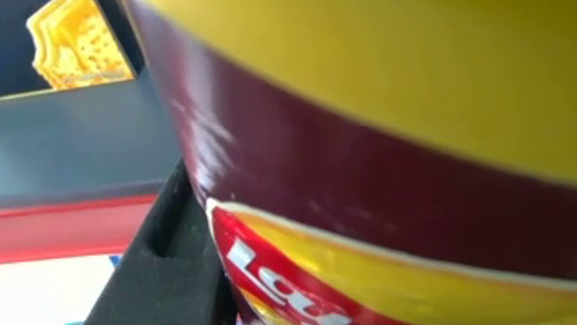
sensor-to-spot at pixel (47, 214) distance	358 mm
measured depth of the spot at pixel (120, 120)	397 mm
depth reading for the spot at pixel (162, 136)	380 mm
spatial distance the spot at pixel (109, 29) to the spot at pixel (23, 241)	155 mm
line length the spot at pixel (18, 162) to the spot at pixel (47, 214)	56 mm
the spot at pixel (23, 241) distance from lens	369 mm
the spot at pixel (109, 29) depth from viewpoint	384 mm
